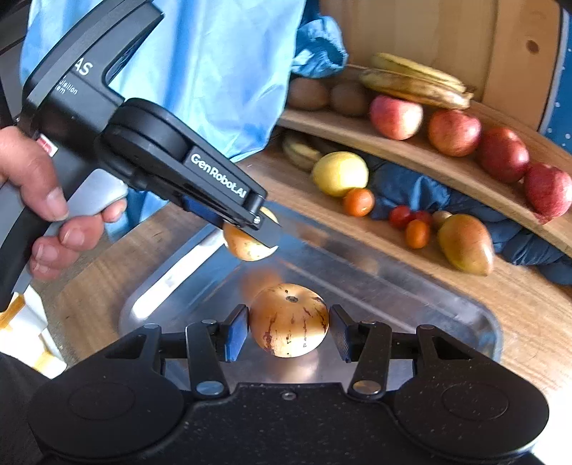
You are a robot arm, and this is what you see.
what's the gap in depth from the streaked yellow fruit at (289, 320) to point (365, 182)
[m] 0.170
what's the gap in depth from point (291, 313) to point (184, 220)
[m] 0.171
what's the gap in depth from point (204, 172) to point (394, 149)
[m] 0.172
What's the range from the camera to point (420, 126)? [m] 0.272
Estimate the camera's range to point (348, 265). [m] 0.251
